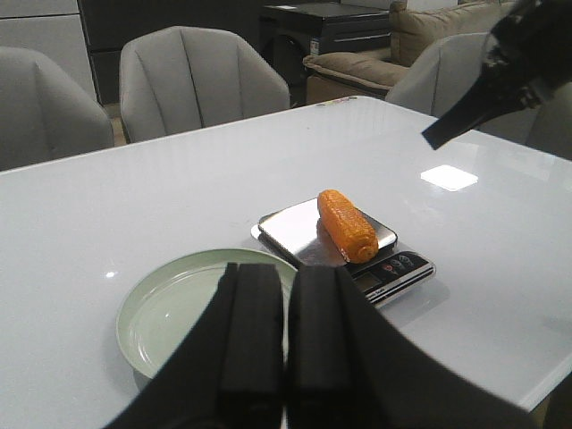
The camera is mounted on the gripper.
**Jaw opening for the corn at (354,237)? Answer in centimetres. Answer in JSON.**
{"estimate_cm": 4.4}

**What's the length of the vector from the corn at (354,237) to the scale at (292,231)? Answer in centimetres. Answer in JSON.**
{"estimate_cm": 9.8}

